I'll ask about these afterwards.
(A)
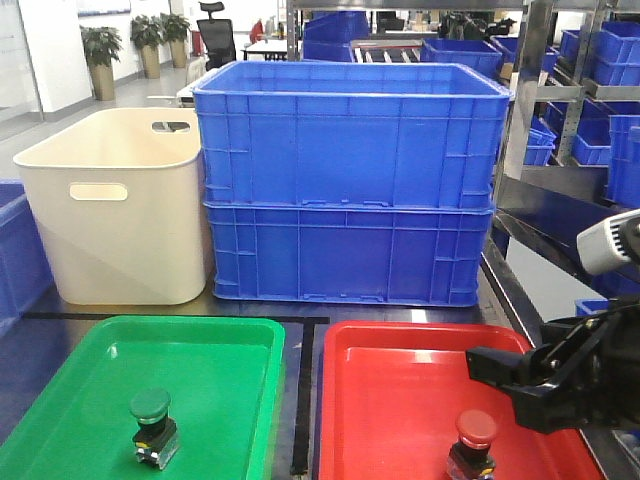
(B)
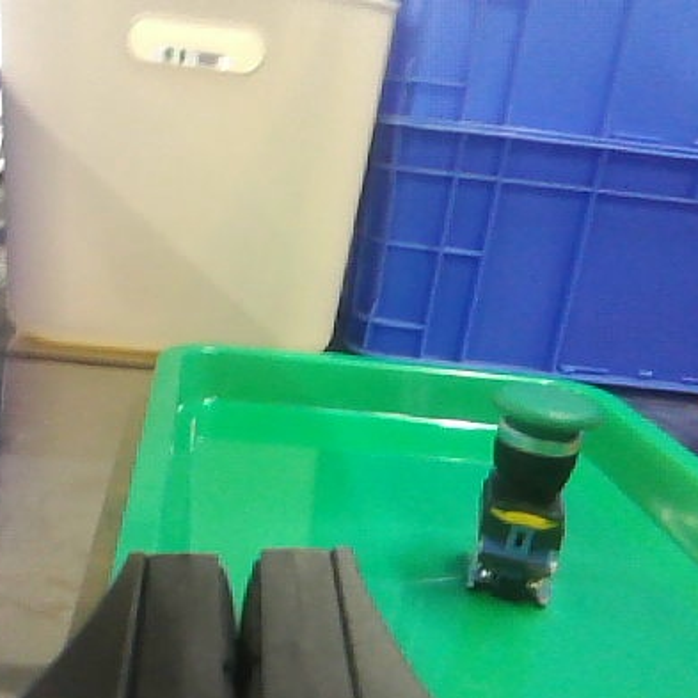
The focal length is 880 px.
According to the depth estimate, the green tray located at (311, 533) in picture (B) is 14.2 in from the camera.
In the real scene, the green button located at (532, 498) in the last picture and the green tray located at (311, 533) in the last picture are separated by 3.6 in, point to point.
